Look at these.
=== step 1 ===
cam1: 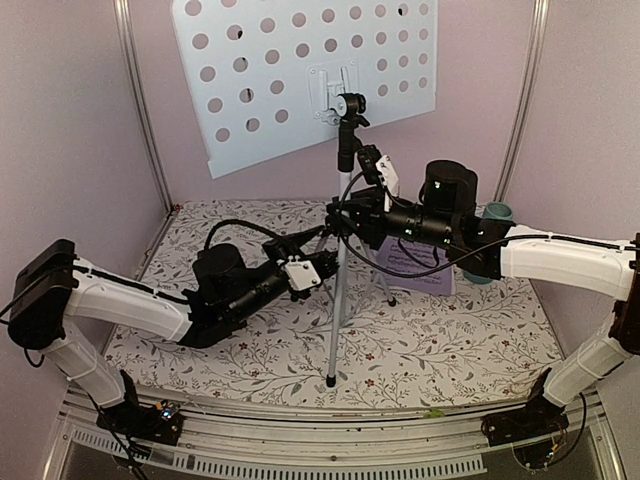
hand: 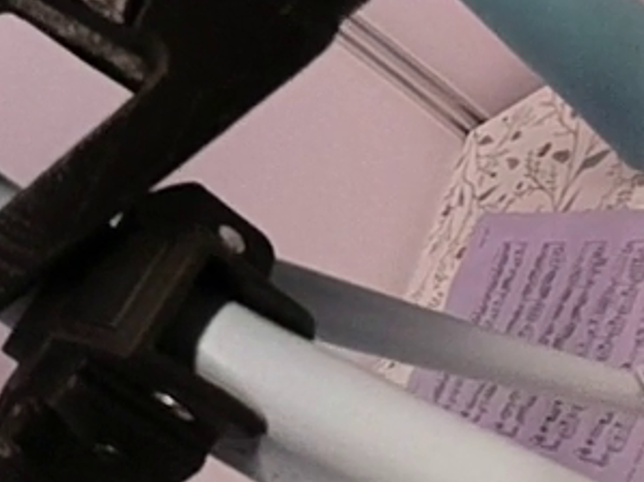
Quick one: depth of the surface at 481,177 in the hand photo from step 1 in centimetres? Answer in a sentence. From the lens, the surface at 481,177 in the hand photo from step 1 is about 76.4 cm away.
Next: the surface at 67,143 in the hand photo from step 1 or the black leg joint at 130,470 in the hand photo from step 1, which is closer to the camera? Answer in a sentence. From the camera's viewpoint, the closer of the surface at 67,143 in the hand photo from step 1 and the black leg joint at 130,470 in the hand photo from step 1 is the black leg joint at 130,470 in the hand photo from step 1.
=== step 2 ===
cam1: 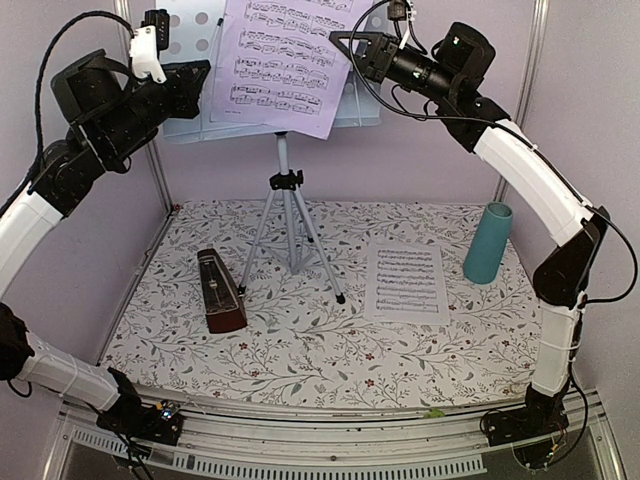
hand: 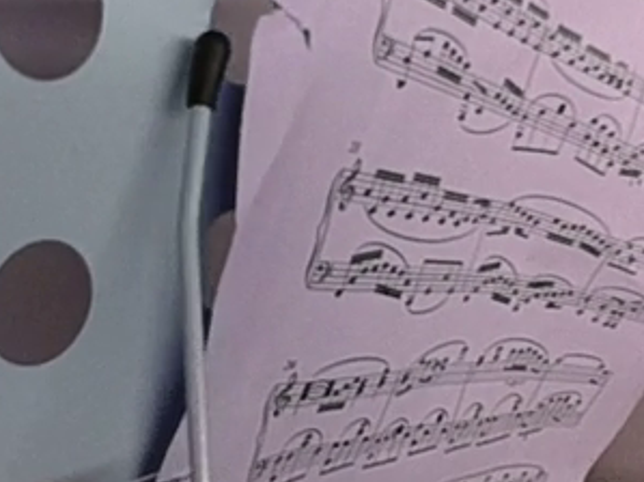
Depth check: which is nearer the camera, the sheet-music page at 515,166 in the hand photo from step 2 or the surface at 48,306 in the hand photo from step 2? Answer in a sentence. Between the sheet-music page at 515,166 in the hand photo from step 2 and the surface at 48,306 in the hand photo from step 2, the one that comes first in depth is the surface at 48,306 in the hand photo from step 2.
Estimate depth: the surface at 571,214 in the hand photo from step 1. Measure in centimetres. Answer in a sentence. The estimated depth of the surface at 571,214 in the hand photo from step 1 from the camera is 56.1 cm.
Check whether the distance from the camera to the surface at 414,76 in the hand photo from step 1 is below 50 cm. No.
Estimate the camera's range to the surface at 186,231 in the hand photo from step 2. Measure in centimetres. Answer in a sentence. Relative to the camera, the surface at 186,231 in the hand photo from step 2 sits at a depth of 12.2 cm.
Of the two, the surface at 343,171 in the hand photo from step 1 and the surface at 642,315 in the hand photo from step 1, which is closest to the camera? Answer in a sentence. Looking at the surface at 343,171 in the hand photo from step 1 and the surface at 642,315 in the hand photo from step 1, the camera sits closer to the surface at 642,315 in the hand photo from step 1.
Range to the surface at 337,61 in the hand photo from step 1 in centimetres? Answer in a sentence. The distance from the camera to the surface at 337,61 in the hand photo from step 1 comes out to 83.6 cm.
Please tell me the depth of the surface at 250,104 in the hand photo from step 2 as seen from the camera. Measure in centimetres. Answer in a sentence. The surface at 250,104 in the hand photo from step 2 is at a depth of 13.2 cm.
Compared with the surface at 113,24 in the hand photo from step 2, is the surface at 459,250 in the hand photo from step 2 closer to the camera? No.
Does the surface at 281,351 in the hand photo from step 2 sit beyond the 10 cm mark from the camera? Yes.
